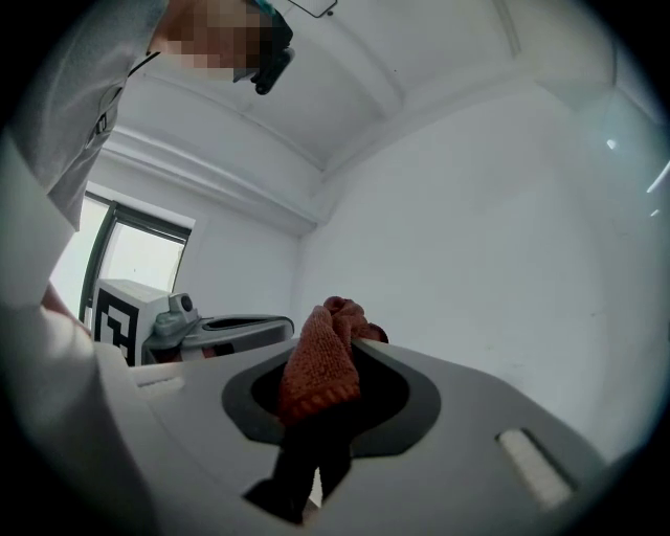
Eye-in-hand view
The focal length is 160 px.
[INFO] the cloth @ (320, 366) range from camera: 65 millimetres
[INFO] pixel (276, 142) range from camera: 1610 millimetres
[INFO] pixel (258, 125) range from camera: 1442 millimetres
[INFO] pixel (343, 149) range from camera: 1782 millimetres
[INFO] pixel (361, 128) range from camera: 1661 millimetres
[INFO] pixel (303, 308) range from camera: 1406 millimetres
